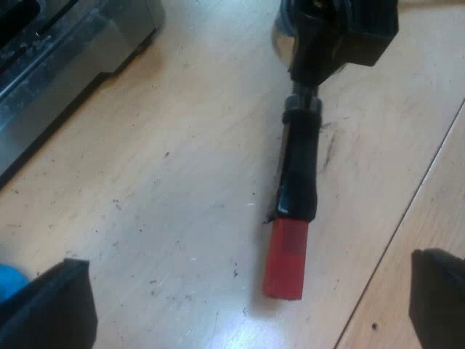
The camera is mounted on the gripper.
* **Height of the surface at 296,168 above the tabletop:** 6.8 centimetres
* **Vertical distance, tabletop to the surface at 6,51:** 5.8 centimetres
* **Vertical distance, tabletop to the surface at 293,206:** 6.5 centimetres
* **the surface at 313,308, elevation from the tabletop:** 0.0 centimetres
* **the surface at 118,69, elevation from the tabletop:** 0.0 centimetres
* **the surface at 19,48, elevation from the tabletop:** 5.8 centimetres
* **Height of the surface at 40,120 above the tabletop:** 3.0 centimetres
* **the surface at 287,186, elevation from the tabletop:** 6.6 centimetres
